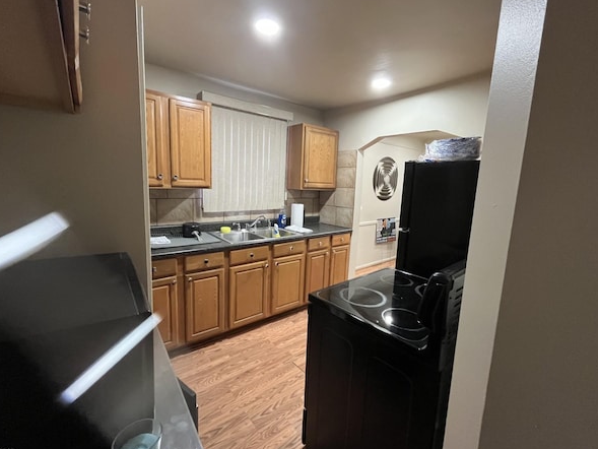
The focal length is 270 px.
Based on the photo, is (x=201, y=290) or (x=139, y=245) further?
(x=201, y=290)

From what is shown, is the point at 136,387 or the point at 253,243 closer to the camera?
the point at 136,387

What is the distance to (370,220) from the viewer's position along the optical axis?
15.3ft

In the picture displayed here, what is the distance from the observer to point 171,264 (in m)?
2.05

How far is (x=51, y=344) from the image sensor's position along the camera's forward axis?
0.43 metres

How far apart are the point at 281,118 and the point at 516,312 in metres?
3.00

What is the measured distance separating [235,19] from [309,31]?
46cm

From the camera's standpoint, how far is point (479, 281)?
0.70 metres

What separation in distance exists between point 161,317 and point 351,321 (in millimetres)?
1621

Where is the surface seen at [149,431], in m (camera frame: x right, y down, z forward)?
(-0.29, 0.40, 0.52)

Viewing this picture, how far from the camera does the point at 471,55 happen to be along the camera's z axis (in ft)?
6.25

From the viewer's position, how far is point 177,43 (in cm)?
189

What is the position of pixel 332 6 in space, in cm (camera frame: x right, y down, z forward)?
(18, -120, 143)

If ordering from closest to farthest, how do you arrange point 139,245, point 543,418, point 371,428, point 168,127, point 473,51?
point 543,418 → point 139,245 → point 371,428 → point 473,51 → point 168,127

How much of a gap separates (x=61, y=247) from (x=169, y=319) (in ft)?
4.96

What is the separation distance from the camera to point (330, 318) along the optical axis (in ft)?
4.15

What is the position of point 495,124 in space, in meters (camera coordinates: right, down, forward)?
(0.48, -0.25, 0.65)

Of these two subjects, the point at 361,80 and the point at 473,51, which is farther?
the point at 361,80

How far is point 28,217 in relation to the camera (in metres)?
0.74

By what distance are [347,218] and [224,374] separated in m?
2.24

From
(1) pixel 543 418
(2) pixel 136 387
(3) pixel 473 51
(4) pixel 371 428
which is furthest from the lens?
(3) pixel 473 51

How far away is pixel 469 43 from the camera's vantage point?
175cm

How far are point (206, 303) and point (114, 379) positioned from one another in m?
1.93
